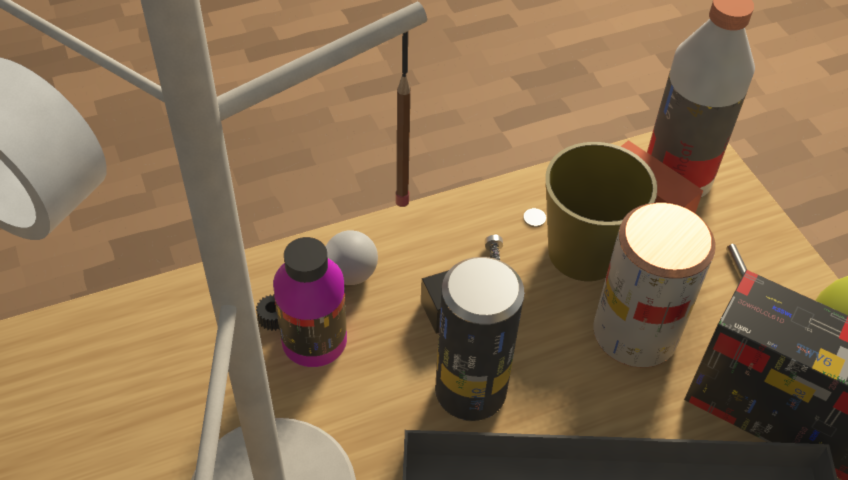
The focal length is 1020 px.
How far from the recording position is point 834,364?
2.173 ft

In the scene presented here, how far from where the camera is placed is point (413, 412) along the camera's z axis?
2.450 feet

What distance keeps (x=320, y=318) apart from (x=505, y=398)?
0.148 m

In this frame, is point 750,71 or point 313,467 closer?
point 313,467

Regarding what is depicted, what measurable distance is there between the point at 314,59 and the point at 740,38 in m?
0.450

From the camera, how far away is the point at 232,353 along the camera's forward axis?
53.8 centimetres

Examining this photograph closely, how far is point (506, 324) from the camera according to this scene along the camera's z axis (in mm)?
649

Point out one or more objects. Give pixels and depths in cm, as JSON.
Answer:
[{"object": "coin", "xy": [534, 217], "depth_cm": 86.3}, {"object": "cup", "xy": [595, 196], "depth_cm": 83.5}]

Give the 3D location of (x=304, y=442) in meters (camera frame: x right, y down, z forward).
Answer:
(-0.083, 0.141, 0.714)

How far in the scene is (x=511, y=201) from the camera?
0.877m

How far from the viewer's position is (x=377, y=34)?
17.00 inches

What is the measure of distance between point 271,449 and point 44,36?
1704 millimetres

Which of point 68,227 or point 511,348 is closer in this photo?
point 511,348

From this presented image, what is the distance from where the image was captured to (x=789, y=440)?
0.723m

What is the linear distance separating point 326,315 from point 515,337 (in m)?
0.137

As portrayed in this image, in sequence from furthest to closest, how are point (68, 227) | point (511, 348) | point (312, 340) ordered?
1. point (68, 227)
2. point (312, 340)
3. point (511, 348)

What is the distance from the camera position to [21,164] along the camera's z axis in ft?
1.782

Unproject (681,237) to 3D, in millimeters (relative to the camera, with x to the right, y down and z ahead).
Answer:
(176, -2, 699)
